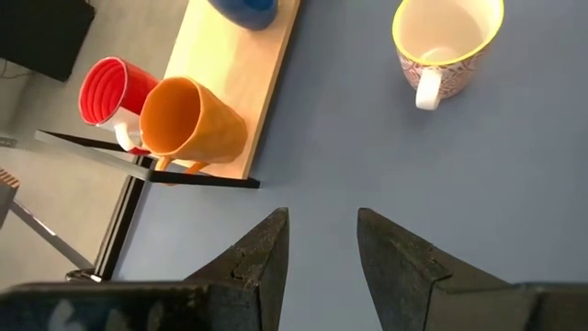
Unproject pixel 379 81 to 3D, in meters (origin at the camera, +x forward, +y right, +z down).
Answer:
(0.361, 0.101, -0.106)

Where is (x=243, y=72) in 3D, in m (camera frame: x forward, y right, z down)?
(0.406, -0.073, -0.131)

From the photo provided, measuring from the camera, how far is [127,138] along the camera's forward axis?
0.347 m

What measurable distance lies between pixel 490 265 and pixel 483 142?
0.123m

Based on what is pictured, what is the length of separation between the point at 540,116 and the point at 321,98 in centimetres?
23.5

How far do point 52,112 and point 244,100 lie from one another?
8.634 feet

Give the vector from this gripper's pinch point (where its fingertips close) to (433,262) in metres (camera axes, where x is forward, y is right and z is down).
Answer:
(-0.044, 0.020, 0.002)

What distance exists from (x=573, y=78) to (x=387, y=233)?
33.3 cm

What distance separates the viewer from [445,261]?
0.066 metres

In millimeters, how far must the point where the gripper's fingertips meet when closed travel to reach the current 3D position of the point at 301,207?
269

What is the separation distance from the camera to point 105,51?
7.058 ft

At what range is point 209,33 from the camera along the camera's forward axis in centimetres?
44.3

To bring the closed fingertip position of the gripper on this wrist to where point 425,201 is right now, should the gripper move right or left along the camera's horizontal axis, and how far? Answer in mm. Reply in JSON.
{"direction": "right", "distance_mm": 129}

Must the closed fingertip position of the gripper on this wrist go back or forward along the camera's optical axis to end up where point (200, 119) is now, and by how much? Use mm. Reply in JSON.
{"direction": "forward", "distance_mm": 185}

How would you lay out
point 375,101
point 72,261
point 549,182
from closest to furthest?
1. point 549,182
2. point 375,101
3. point 72,261

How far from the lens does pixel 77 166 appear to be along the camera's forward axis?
205.9 cm

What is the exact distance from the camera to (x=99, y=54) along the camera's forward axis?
2.170 m

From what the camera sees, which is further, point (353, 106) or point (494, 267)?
point (353, 106)

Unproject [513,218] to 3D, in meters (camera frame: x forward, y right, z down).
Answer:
(0.287, 0.211, 0.048)

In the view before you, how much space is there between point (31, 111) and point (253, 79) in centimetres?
291.8

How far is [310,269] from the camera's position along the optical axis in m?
0.359

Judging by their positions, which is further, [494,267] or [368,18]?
[368,18]

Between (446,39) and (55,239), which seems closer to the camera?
(446,39)

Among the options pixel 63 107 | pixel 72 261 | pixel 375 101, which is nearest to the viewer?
pixel 375 101

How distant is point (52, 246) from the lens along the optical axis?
2.020 metres

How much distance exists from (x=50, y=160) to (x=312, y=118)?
8.547ft

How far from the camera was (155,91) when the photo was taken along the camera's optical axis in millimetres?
325
